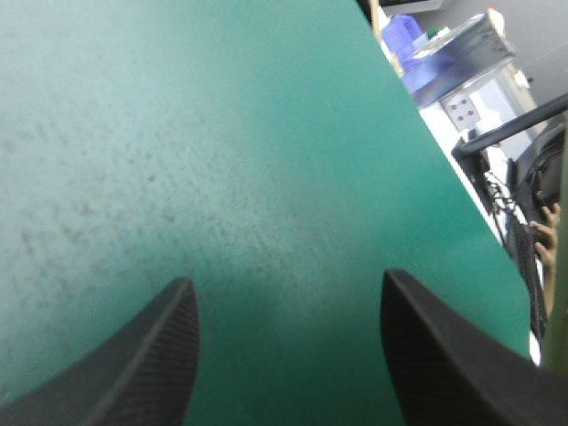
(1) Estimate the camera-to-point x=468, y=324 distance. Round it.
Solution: 4 in
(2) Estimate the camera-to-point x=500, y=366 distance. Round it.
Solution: 3 in
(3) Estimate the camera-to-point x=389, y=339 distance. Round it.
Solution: 4 in
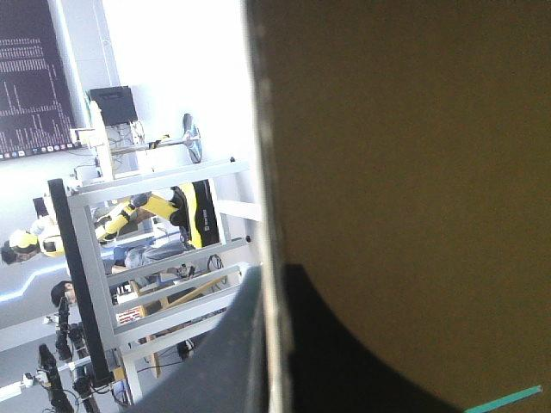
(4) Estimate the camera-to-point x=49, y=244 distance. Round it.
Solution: 128 in
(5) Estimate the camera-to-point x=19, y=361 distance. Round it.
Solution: 156 in
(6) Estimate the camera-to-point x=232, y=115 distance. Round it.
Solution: 111 in
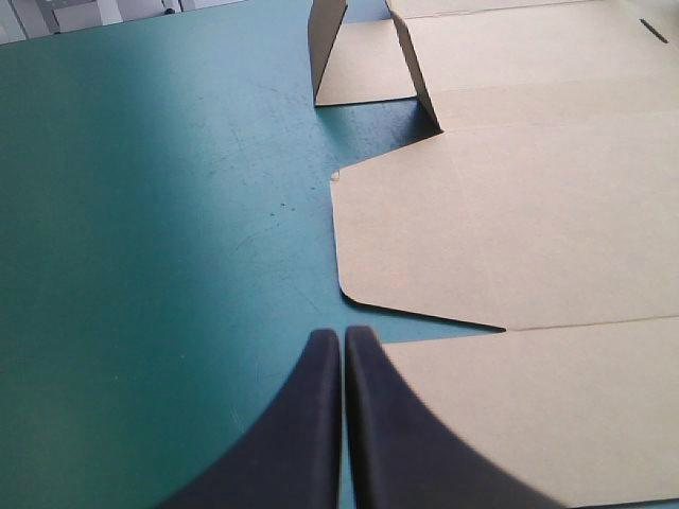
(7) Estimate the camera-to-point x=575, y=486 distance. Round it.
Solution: 10 in
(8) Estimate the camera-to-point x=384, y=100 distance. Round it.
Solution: 20 in
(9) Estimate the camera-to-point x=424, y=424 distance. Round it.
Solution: 3 in
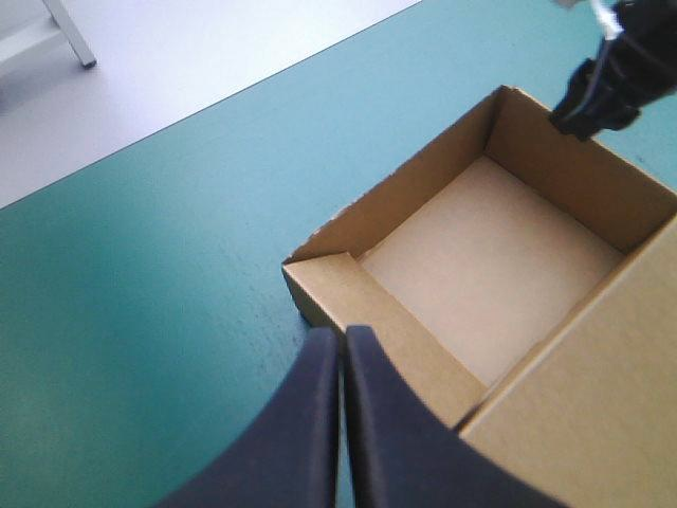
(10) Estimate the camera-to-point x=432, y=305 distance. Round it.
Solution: 20 in
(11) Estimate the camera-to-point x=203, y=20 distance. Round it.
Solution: 55 in
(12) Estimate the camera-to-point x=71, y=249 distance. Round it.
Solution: 23 in
